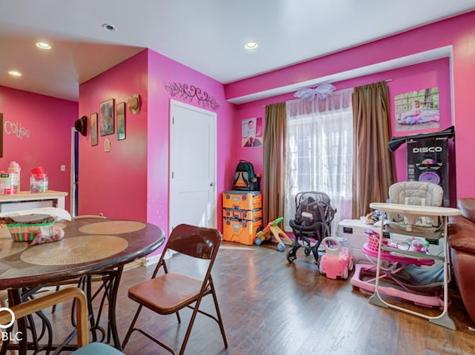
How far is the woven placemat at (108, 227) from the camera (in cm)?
143.0
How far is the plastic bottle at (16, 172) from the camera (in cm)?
192.8
